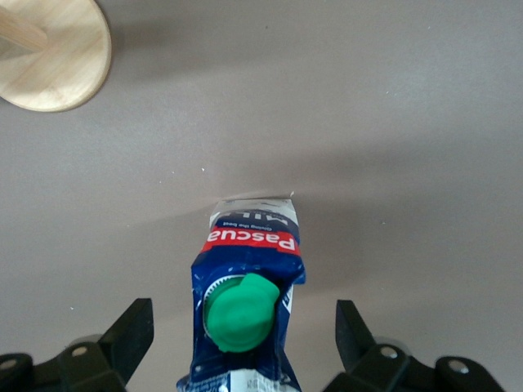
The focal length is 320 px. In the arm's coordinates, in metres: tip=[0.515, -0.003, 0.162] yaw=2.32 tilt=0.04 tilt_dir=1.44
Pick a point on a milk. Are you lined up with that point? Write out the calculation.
Milk: pixel (249, 286)
Going straight down, the gripper lands at: (244, 319)
Offset right in the picture ≈ 0.004 m
Offset up in the picture ≈ 0.026 m
Picture right, in the arm's axes = (cos(yaw), sin(yaw)) = (cos(2.32), sin(2.32)) = (-0.681, 0.732)
Picture up, in the arm's axes = (-sin(yaw), cos(yaw)) = (-0.732, -0.681)
Move = offset right * picture right + offset up * picture up = 0.004 * (-0.681, 0.732) + 0.026 * (-0.732, -0.681) = (-0.022, -0.015) m
Target = tip + move = (0.515, -0.003) + (-0.022, -0.015) = (0.493, -0.018) m
Distance to move = sqrt((-0.022)^2 + (-0.015)^2) = 0.027 m
Lined up (within 0.02 m)? 0.027 >= 0.02, so no
